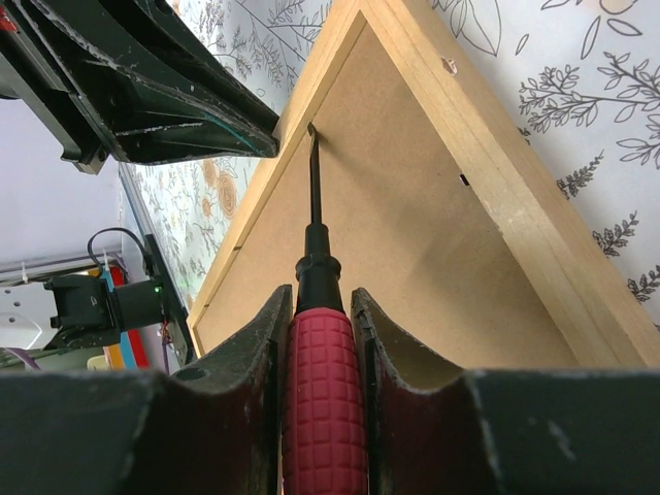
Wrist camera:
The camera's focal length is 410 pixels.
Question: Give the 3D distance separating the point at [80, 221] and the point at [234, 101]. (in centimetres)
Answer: Around 73.2 cm.

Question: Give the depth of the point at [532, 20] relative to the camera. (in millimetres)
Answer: About 116 mm from the camera.

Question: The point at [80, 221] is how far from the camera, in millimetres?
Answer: 788 mm or so.

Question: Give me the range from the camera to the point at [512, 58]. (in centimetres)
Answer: It's 12.3 cm away.

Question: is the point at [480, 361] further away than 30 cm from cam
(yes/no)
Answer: No

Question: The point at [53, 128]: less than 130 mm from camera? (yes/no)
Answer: No

